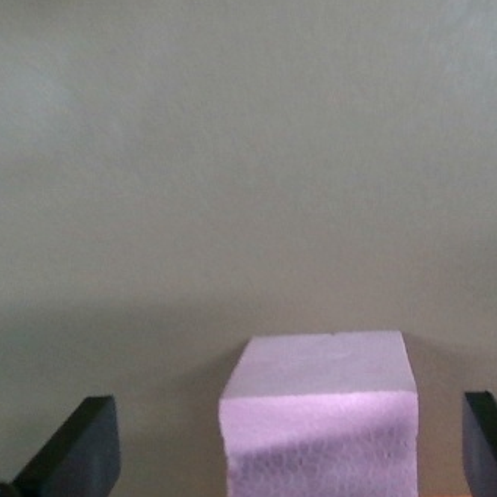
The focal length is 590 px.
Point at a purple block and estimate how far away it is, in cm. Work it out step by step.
Position in the image: (319, 408)
Edge pixels: (225, 446), (415, 439)
Span in the image = √((415 - 225)² + (446 - 439)²) = 190 px
Real span ≈ 5.6 cm
Depth = focal length · real span / span in the image = 590 · 5.6 / 190 = 17.4 cm
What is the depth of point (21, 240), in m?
0.236
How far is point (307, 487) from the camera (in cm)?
17.1
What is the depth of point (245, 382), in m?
0.184
